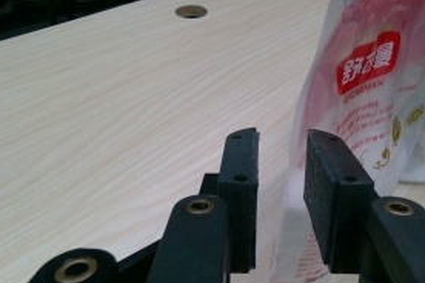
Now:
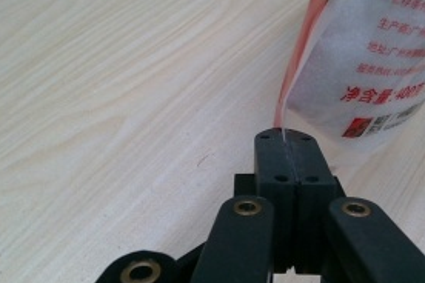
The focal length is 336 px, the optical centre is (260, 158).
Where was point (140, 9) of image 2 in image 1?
[186, 125]
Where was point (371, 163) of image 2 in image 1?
hidden
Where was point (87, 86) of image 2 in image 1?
[141, 187]
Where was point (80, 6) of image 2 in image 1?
[142, 120]
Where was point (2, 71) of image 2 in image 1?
[80, 169]
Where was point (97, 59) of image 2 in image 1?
[151, 164]
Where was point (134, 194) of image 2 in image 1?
hidden
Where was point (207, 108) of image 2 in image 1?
hidden
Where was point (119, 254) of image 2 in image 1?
out of view
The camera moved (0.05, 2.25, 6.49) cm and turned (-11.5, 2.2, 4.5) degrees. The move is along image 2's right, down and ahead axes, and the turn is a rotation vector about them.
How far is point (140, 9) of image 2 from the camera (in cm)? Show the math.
Same point in image 1: (186, 125)
Lens distortion: small
With the camera's turn undone = (186, 125) rotated by (11.5, -2.2, -4.5) degrees = (164, 61)
Disparity in y = 61 − 9 = 52 px
Pixels from centre = 61 − 158 = -97 px
Depth = (focal length × move down − pixels from centre × move ahead) / disparity = (336 × 2.25 − (-97) × 6.49) / 52 = (756 − (-629.53)) / 52 = 1385.53 / 52 = 26.6 cm
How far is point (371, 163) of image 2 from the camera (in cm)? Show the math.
Same point in image 1: hidden, so can't triangulate
Depth by eye ≈ 19.8 cm
